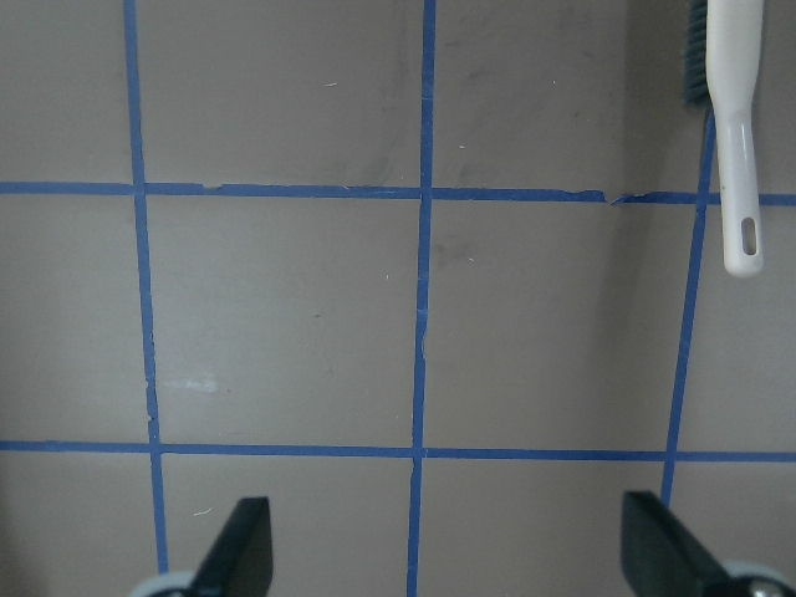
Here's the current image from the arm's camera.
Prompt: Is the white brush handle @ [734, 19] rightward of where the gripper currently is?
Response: yes

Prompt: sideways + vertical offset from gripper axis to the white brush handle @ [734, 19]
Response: right 0.227 m and up 0.234 m

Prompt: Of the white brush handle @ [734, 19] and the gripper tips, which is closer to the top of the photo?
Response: the white brush handle @ [734, 19]

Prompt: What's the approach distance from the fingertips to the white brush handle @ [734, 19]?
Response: 0.283 m

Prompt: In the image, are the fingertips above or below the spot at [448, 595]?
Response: above

